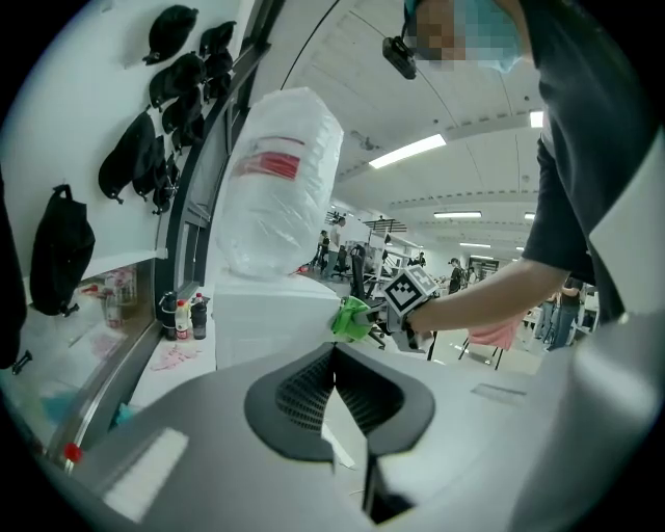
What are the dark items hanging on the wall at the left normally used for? Carrying things, if they are bags
Depth check: is the spot at pixel (404, 130) in front of the spot at pixel (334, 329) from the camera's point of view? Write 1 for yes and 0 for no. 0
Range to the cloth @ (348, 315) in inches? Leave out the unit. 14.8
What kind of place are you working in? You are in a large indoor workspace with a white ceiling and long bright lights.
The cloth @ (348, 315) is how far from the spot at pixel (377, 197) in inches? Leave out the unit. 175.9
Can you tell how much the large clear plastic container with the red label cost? No, its price can't be told from the photo.
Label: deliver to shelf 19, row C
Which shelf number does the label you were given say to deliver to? The label says to deliver to shelf 19.
